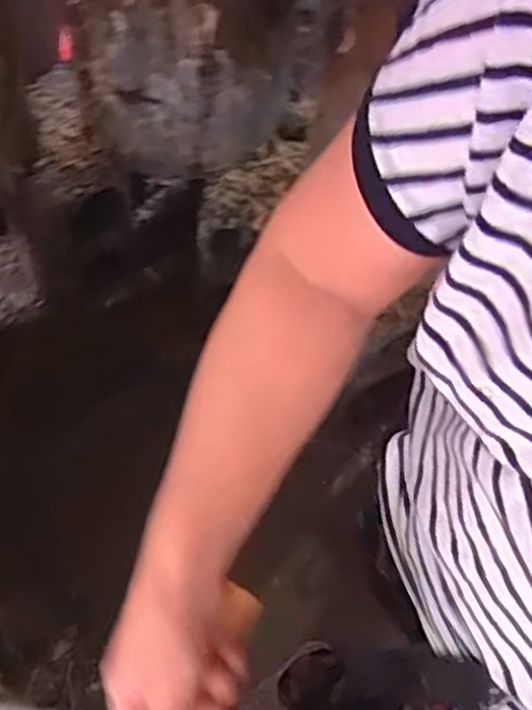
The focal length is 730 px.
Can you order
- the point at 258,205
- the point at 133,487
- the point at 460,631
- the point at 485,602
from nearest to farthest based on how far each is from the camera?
the point at 485,602, the point at 460,631, the point at 258,205, the point at 133,487

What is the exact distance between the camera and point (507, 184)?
0.28 meters

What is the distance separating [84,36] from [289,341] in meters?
0.85

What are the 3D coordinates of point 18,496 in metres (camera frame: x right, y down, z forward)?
(-0.473, 0.268, 1.335)

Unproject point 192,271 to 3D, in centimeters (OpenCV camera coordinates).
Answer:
(-16.7, -18.3, 158.2)

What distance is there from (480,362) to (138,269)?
4.182ft

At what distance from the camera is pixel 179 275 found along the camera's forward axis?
157.1 centimetres

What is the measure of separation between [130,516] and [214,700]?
974mm

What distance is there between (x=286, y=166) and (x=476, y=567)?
0.97 meters

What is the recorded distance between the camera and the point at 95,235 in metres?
1.31

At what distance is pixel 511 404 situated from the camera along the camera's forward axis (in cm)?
32.0

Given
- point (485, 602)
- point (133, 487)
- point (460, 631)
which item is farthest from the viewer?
point (133, 487)

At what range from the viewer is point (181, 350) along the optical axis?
1.54 m

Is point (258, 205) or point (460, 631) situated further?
point (258, 205)

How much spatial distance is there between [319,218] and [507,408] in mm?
136

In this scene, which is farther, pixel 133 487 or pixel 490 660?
pixel 133 487

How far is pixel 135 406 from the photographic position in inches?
59.04

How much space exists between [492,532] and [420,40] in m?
0.23

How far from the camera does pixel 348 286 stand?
1.296 feet

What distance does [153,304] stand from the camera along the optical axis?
60.96 inches

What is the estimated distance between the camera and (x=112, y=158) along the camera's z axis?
1.21 meters

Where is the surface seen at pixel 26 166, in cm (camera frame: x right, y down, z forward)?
(-40.5, -31.9, 118.3)
